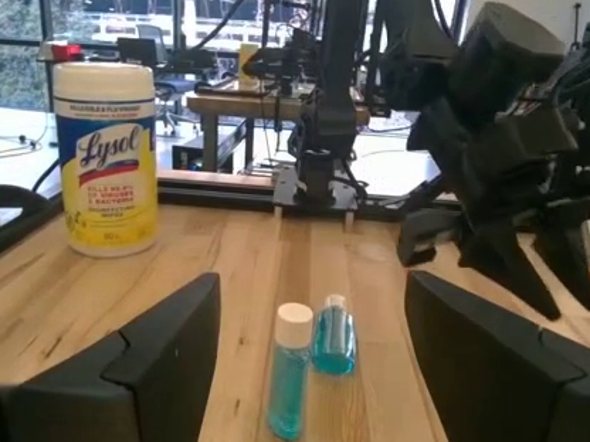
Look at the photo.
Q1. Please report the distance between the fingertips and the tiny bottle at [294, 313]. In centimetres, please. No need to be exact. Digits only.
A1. 18

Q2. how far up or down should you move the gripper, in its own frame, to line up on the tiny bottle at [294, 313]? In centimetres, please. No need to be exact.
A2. 10 down

